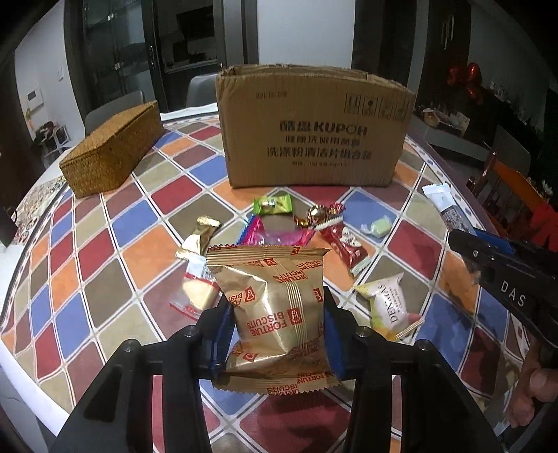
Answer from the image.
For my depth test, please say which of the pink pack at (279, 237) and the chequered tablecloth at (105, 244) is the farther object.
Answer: chequered tablecloth
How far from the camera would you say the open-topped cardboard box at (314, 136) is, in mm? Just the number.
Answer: 221
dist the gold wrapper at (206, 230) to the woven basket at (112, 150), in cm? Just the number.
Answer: 25.9
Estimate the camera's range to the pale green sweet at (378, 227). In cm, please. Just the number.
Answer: 22.4
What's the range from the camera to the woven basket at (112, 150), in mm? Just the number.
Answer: 270
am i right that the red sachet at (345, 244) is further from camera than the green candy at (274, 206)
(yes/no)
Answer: no
